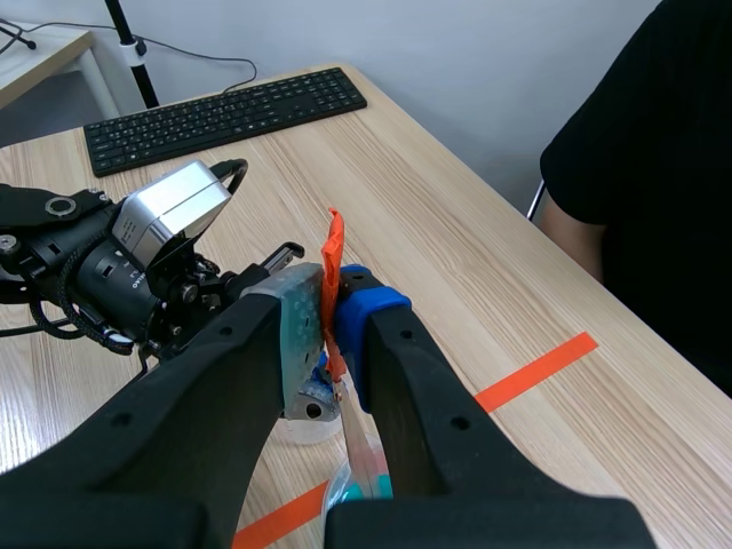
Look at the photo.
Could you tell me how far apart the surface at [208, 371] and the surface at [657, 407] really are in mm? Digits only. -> 468
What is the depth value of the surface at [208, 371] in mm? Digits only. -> 74
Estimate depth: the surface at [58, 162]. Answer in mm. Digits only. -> 640
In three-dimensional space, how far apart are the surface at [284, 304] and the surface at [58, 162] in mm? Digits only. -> 712
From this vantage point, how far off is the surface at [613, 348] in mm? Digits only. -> 460
